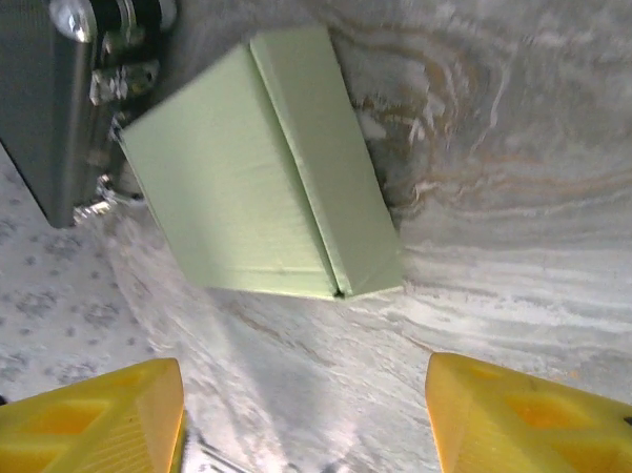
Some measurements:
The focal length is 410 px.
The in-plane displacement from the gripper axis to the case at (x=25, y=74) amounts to 0.175 m left and 0.046 m up.
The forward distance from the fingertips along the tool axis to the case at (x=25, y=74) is 0.206 m.
